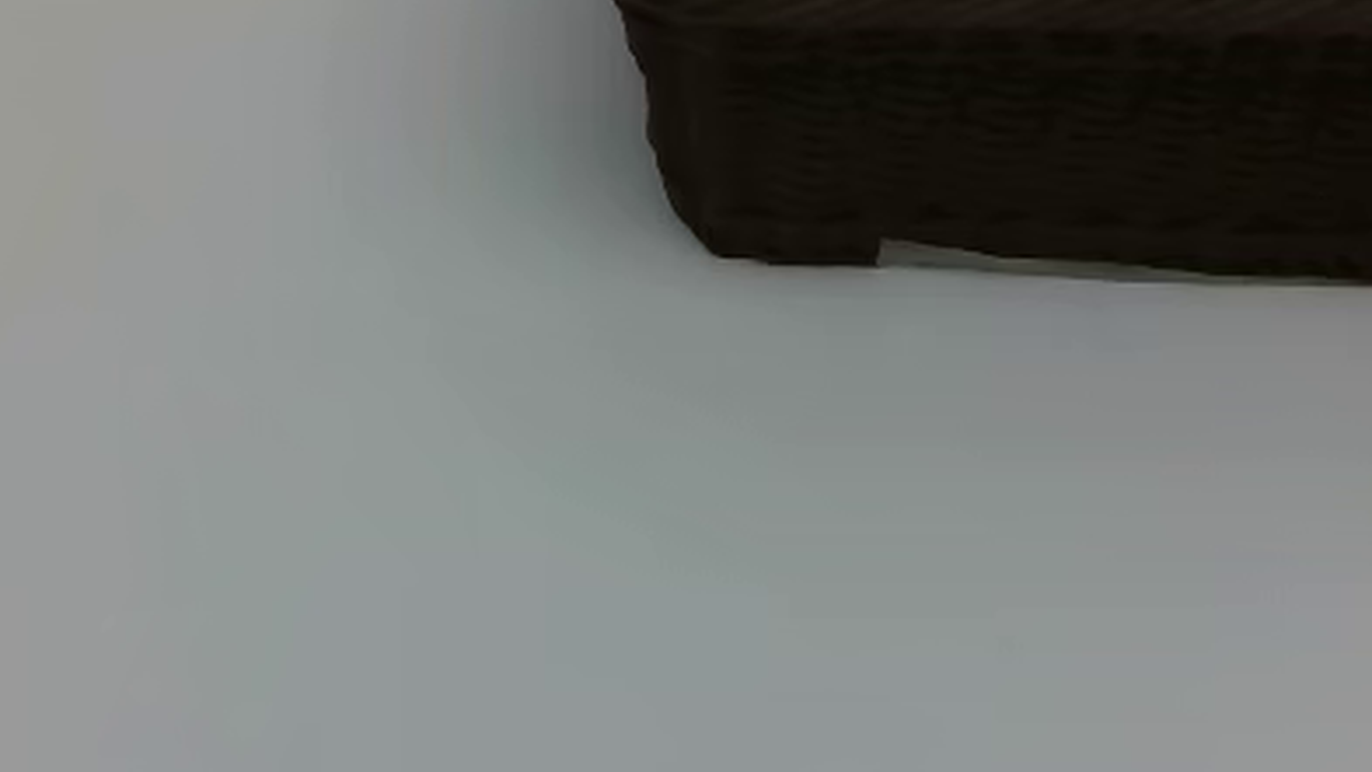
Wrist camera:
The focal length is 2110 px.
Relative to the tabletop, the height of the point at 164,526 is 0.0 centimetres.
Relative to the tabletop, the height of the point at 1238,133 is 5.7 centimetres.
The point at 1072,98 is 6.7 centimetres above the tabletop.
